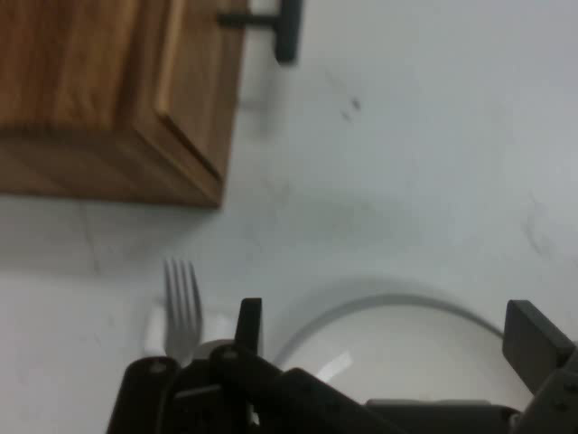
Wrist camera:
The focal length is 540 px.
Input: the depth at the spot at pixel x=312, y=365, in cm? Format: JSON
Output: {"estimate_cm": 35.9}
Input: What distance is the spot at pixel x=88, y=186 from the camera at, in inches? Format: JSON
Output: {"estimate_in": 15.1}
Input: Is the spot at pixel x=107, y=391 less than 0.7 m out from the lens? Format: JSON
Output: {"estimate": true}
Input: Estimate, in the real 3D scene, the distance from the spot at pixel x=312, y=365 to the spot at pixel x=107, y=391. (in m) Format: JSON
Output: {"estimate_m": 0.144}
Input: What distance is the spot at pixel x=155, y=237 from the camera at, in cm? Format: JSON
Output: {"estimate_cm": 40.5}
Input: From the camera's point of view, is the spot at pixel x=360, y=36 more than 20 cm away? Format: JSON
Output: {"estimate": true}
